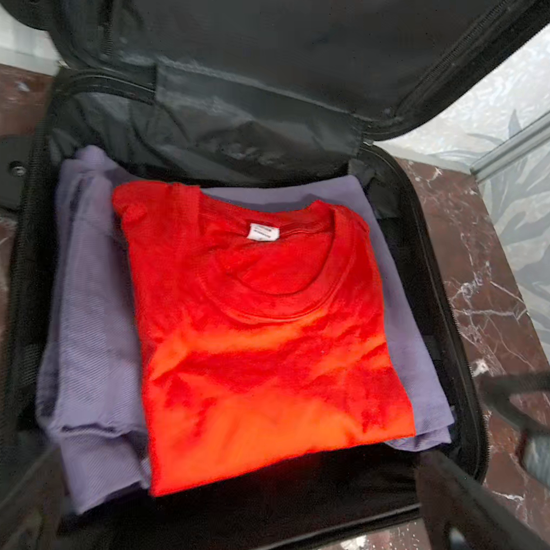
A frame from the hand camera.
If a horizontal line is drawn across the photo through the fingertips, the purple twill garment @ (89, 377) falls above it.
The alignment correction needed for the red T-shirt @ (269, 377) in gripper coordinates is 2.4 cm to the right and 10.6 cm down.
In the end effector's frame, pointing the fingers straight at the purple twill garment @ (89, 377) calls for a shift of 8.7 cm to the left and 6.3 cm down.
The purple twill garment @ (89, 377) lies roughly 14.9 cm from the fingertips.
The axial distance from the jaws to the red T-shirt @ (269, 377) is 15.0 cm.
